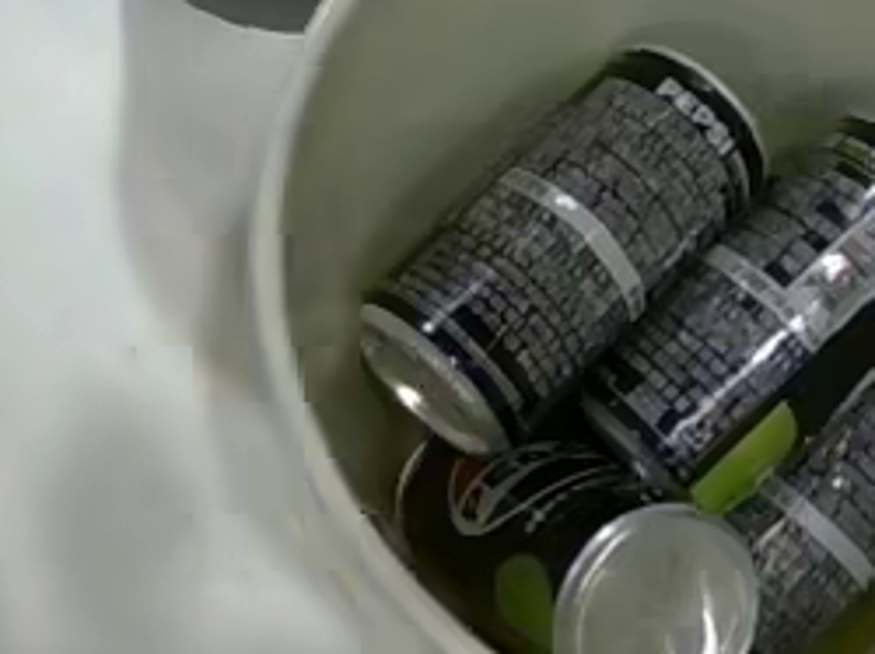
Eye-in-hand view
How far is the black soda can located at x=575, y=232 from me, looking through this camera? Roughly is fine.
0.35 metres
